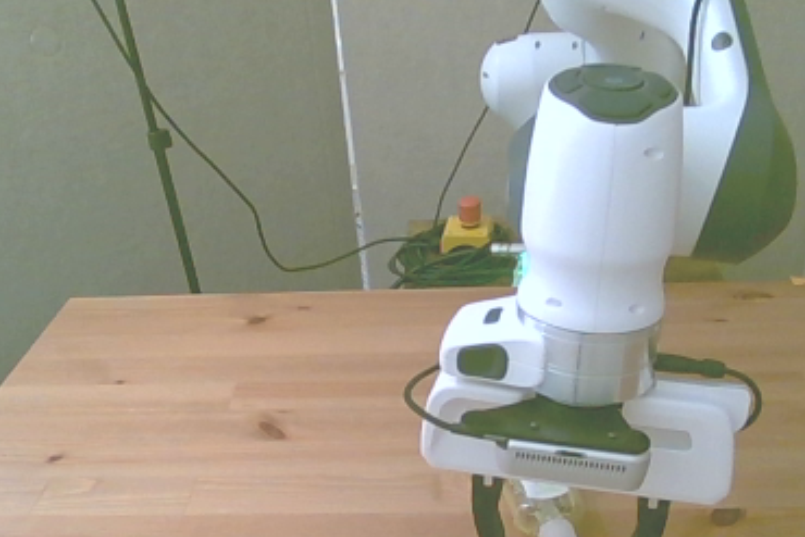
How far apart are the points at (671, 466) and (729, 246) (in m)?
0.14
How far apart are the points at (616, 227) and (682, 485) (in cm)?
18.4
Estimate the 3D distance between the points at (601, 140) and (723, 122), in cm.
13.4
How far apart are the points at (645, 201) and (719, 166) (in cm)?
9.9
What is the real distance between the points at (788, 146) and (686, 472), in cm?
20.9
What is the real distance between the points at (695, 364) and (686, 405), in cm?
2.6
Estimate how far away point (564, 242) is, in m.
0.46
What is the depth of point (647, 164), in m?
0.43
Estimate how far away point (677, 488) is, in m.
0.54
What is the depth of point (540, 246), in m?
0.47
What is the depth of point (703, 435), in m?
0.52
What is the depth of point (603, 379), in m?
0.49
